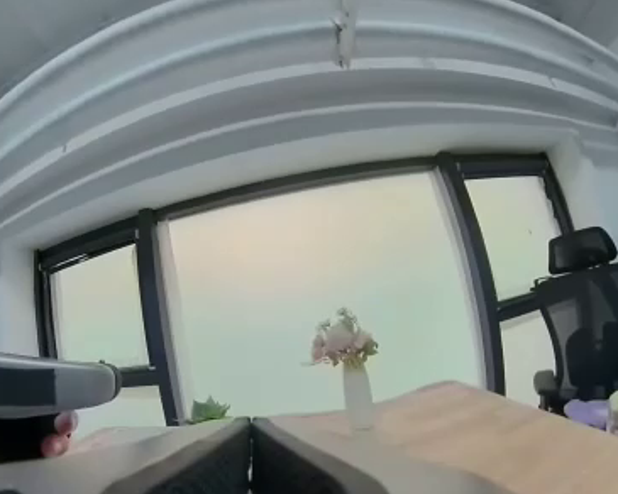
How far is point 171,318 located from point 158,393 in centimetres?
41.0

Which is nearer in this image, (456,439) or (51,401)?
(51,401)

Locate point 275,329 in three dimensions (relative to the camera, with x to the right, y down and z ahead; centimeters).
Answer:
(-16.1, 40.7, 121.7)

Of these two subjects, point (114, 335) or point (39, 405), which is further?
point (114, 335)

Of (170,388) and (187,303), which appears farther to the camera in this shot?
(187,303)

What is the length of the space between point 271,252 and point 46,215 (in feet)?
4.24

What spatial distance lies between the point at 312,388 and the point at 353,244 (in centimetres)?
76.3

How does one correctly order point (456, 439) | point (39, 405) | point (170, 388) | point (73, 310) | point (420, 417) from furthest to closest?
point (73, 310), point (170, 388), point (420, 417), point (456, 439), point (39, 405)

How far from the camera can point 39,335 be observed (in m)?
1.00

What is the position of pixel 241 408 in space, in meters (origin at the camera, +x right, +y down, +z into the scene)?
(-0.319, 0.817, 1.093)

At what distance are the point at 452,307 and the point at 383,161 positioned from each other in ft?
2.83

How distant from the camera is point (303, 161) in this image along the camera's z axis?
1.28 metres

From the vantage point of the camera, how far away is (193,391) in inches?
43.22

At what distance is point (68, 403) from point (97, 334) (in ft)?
5.14

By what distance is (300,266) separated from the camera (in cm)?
131.1

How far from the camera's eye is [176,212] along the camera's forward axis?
1.30 m

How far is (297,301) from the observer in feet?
4.14

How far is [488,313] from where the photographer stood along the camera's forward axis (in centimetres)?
122.6

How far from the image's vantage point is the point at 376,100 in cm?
120.6

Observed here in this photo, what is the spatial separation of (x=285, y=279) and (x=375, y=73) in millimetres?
1076

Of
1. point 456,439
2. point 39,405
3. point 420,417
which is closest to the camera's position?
point 39,405

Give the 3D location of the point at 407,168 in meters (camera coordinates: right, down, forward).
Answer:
(0.558, -0.449, 1.459)

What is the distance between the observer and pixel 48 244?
3.795ft
